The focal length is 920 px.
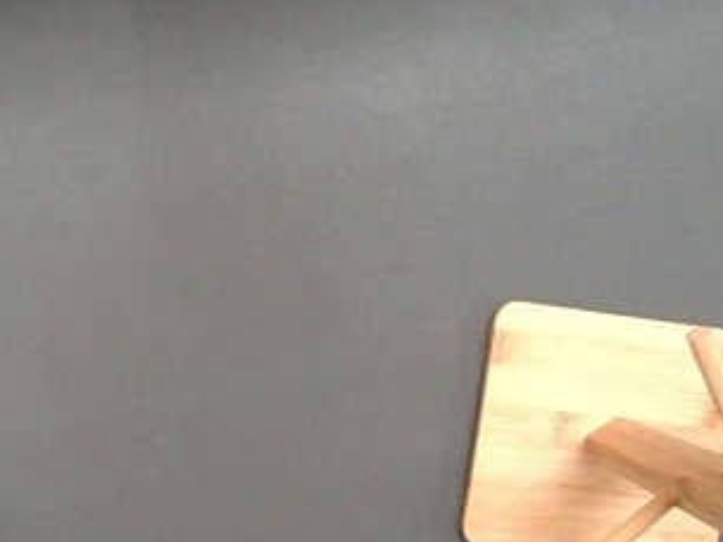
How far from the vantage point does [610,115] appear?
61.6 cm

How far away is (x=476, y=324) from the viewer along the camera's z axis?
603 mm

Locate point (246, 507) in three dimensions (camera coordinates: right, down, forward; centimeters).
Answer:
(-7.5, 15.5, 58.6)

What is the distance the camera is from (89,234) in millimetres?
587

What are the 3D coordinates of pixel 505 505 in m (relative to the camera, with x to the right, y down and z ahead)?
(0.091, 0.150, 0.591)

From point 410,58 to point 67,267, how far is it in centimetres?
25.6

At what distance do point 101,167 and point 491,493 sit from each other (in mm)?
326

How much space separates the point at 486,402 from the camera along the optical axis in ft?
1.95

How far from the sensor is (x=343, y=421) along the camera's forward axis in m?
0.59

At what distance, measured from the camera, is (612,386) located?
0.60 m

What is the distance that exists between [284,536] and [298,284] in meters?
0.17

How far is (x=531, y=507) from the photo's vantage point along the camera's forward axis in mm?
592

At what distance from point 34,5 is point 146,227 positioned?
16.0 centimetres

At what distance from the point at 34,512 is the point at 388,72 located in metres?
0.37

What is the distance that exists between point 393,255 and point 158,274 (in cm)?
15.2

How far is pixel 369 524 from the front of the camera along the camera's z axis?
1.943 ft

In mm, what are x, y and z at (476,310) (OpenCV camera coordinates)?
(72, 26, 604)

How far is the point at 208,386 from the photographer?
0.59 meters
